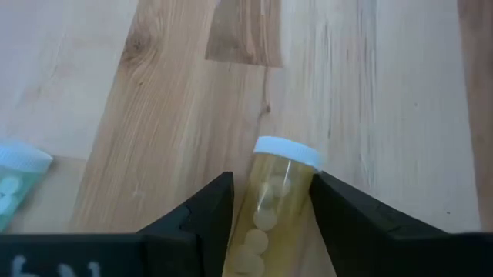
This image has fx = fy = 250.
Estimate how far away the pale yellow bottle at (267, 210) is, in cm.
9.8
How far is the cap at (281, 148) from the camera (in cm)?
9.8
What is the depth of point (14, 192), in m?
0.099
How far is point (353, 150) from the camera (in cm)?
10.5
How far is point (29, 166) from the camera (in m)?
0.099
